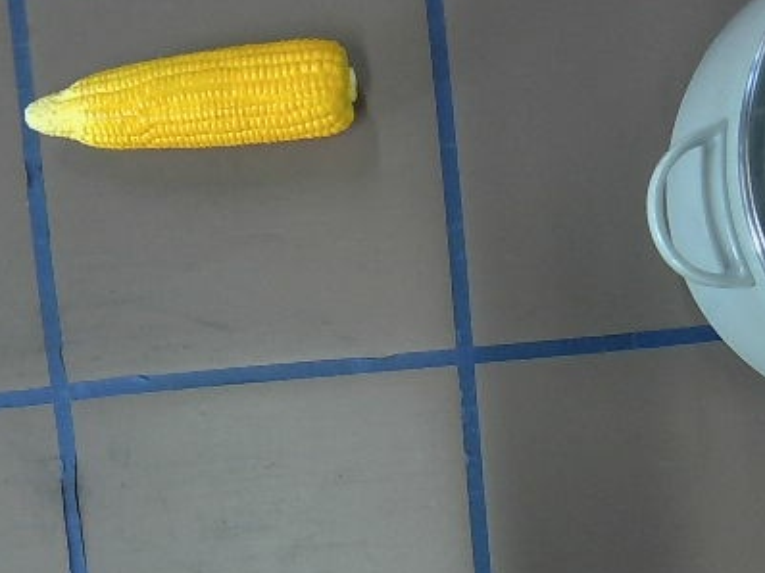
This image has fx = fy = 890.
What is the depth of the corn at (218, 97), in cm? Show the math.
Actual span ~ 18.3 cm
Endpoints: (25, 119), (356, 83)
Span in the image = sqrt((356 - 25)**2 + (119 - 83)**2) = 333 px
Distance from the camera = focal length * actual span / span in the image = 890 * 18.3 / 333 = 48.9 cm
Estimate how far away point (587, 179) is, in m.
0.51
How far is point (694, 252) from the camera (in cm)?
41.3
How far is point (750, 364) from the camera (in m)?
0.47
